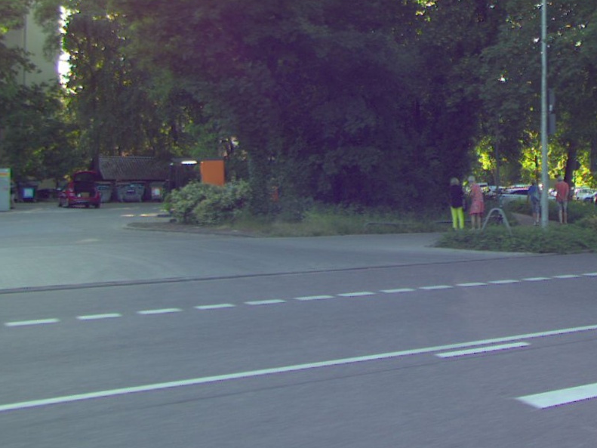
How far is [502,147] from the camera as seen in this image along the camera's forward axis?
3465 centimetres

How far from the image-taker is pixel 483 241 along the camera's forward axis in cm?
1650

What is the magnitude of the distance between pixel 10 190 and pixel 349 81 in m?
24.6

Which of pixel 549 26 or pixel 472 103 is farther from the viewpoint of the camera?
pixel 472 103

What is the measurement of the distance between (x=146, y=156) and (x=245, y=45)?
127ft

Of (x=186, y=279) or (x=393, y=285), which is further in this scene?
(x=186, y=279)

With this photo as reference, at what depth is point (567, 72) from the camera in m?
16.3

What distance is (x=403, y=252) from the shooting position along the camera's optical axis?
14670mm

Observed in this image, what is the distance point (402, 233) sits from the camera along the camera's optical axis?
18.7 metres

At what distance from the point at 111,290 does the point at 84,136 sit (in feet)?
140

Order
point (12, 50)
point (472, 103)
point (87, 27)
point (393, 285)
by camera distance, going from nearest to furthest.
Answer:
point (393, 285)
point (472, 103)
point (87, 27)
point (12, 50)

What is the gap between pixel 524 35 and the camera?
17313 millimetres

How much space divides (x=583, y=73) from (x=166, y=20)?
11.2 m

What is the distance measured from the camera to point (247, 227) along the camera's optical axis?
67.6 feet

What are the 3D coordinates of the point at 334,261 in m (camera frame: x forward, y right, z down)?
(13.56, 0.68, 0.65)

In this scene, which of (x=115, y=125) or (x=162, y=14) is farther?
(x=115, y=125)

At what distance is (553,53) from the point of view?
16630mm

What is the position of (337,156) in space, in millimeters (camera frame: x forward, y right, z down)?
(23945, 1301, -2121)

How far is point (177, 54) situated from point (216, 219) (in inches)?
203

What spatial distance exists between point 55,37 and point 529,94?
1455 inches

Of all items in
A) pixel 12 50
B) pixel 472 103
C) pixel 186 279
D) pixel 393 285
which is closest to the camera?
pixel 393 285

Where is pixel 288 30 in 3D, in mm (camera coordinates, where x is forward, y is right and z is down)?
(21329, -274, -5405)

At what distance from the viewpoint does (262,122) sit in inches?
898
